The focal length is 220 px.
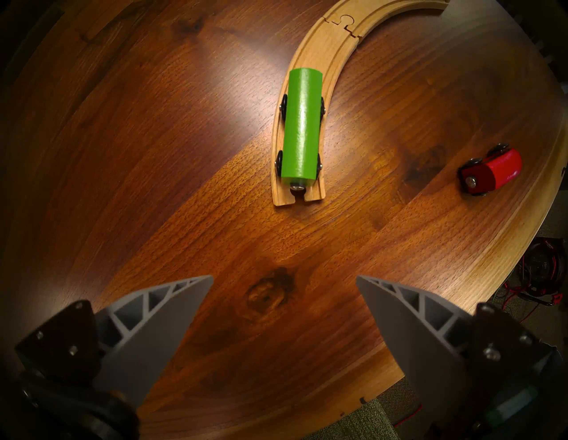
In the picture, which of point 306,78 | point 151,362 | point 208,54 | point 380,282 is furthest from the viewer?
point 208,54

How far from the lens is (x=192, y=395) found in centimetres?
18.1

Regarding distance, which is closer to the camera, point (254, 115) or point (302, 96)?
point (302, 96)

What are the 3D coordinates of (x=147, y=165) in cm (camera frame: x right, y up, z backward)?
(-11.9, 4.9, -17.6)

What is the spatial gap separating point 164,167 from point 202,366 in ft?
0.592

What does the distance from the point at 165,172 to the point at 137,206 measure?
0.129 feet

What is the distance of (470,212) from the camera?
17.0 centimetres

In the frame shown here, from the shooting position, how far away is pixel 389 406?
928 millimetres

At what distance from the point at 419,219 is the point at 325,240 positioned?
8.1cm

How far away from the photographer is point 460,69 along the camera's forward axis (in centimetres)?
16.7

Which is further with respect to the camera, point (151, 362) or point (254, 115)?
point (254, 115)

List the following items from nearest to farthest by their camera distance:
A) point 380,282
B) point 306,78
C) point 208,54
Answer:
point 380,282 < point 306,78 < point 208,54

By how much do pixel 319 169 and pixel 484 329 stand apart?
125mm

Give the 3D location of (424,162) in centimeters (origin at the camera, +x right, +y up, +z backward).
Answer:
(12.0, 4.9, -17.1)

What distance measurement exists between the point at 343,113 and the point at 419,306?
0.156 meters

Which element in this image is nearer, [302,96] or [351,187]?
[302,96]

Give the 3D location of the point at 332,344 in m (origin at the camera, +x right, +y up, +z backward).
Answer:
(0.042, -0.106, -0.177)

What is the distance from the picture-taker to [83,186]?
0.179m

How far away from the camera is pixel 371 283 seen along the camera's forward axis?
3.75 inches

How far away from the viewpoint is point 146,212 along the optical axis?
0.583ft

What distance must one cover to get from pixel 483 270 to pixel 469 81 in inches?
7.25

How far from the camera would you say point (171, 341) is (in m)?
0.078

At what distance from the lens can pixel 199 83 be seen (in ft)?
0.569
